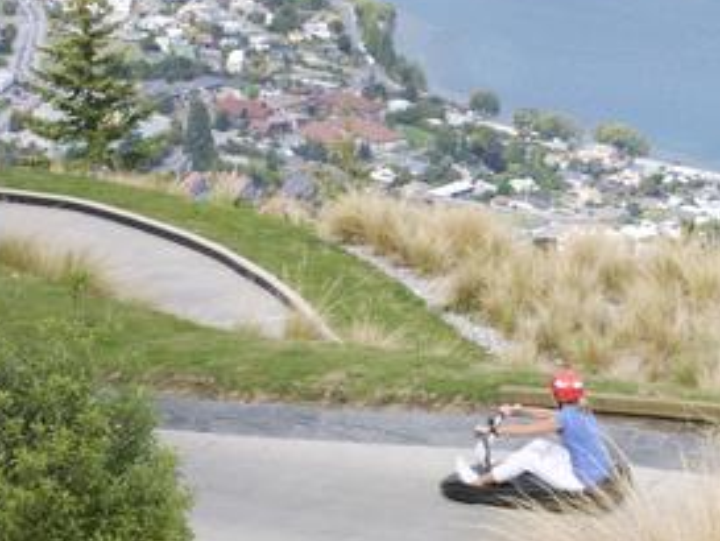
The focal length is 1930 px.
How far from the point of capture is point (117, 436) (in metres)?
8.12

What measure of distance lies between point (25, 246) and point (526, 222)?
7.87 m

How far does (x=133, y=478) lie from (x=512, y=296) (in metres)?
13.0

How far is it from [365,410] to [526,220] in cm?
1157

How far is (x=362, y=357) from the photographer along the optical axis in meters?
16.0

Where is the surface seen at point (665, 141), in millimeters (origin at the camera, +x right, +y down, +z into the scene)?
(8539, -3606, 54029)

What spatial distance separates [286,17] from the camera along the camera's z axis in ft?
199

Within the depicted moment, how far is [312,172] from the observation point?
110 ft

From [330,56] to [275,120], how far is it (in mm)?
13904

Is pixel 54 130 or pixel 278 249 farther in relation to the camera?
pixel 54 130

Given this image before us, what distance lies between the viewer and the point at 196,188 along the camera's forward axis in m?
29.0

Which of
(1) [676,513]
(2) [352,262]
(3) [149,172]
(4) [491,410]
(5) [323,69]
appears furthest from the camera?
(5) [323,69]

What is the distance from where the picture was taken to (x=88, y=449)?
25.0 feet

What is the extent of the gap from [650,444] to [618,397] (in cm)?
64

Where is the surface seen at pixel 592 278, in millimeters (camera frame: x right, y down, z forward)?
(2492, 83, 20732)

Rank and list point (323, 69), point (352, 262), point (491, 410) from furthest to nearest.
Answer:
point (323, 69) → point (352, 262) → point (491, 410)

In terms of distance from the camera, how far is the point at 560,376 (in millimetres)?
11996

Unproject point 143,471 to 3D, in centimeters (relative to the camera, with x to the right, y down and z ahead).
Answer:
(-89, 83, 798)

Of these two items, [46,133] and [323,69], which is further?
[323,69]

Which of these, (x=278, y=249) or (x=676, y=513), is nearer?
(x=676, y=513)

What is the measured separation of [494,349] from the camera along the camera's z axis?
19.7 meters

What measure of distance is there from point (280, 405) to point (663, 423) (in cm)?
301

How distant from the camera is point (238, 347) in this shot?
16455mm
